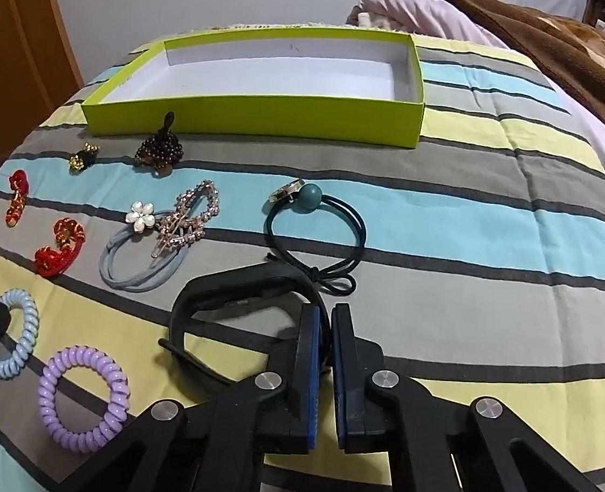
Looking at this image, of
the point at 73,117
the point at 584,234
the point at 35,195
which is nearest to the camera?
the point at 584,234

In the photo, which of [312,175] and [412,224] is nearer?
[412,224]

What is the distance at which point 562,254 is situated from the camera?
0.466 feet

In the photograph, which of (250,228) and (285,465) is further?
(250,228)

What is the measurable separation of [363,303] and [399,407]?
0.244 feet

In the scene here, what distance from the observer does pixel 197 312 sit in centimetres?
14.4

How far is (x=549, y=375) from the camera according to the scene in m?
0.108

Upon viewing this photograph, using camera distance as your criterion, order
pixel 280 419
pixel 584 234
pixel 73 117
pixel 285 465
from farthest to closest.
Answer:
pixel 73 117 → pixel 584 234 → pixel 285 465 → pixel 280 419

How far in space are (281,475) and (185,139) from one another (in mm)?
217

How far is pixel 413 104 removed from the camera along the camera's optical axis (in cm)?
17.6

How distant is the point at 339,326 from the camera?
10.5 cm

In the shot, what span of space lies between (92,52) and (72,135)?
3.829 ft

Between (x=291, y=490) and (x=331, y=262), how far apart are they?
0.101 metres

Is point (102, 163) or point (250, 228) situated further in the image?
point (102, 163)

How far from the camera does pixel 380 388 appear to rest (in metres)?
0.074

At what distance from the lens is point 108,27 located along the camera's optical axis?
92.1 cm

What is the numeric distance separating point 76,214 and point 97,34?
1.274m

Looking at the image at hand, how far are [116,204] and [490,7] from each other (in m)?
0.719

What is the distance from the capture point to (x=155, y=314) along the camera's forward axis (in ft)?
0.471

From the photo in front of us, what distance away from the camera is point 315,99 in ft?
0.611

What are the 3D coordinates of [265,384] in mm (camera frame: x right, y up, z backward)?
(-9, -34, -77)

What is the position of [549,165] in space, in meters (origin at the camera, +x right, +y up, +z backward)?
(0.172, 0.055, -0.181)

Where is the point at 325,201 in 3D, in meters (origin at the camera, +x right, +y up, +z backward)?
(0.012, 0.024, -0.175)
